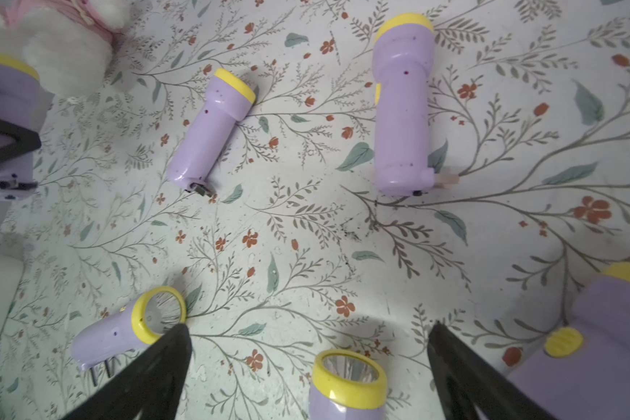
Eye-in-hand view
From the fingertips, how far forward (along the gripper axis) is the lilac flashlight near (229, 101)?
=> 19.8 centimetres
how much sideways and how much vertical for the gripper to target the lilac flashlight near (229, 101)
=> Left 8.3 centimetres; up 6.3 centimetres
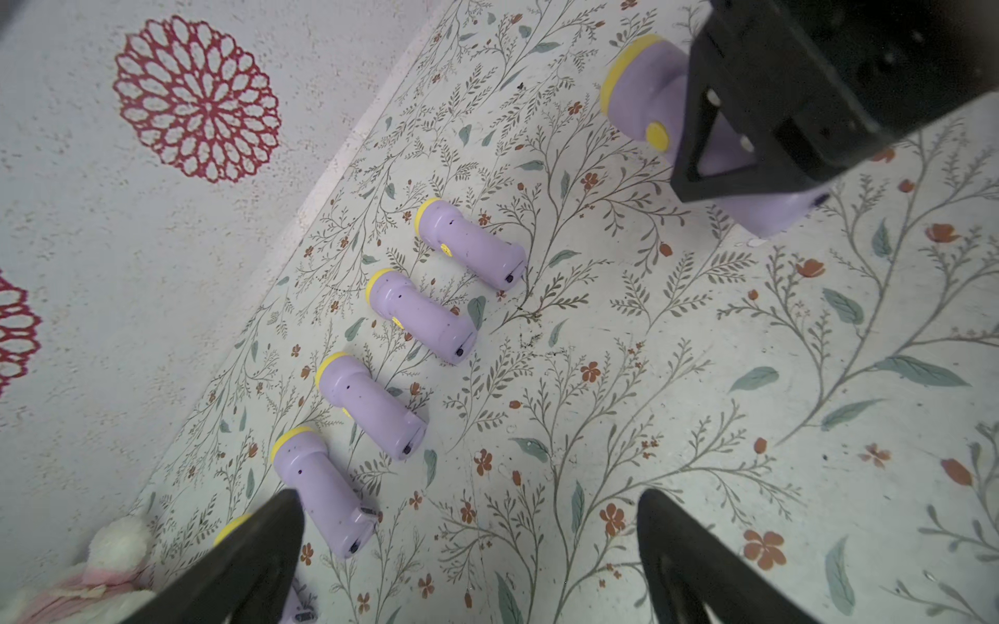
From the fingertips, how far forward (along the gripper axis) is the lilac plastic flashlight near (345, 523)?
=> 11.6 centimetres
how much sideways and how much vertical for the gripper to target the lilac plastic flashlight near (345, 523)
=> Left 10.5 centimetres; down 18.4 centimetres
